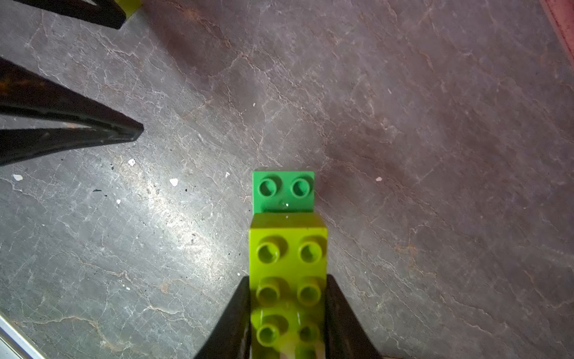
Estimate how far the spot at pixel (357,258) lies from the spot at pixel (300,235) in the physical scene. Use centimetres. 20.9cm
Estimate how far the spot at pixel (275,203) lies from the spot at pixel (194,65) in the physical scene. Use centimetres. 19.7cm
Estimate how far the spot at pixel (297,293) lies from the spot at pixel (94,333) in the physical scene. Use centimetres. 30.2cm
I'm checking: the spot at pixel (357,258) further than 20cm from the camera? yes
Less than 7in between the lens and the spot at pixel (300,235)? yes
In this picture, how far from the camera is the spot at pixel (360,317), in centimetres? 26.2cm
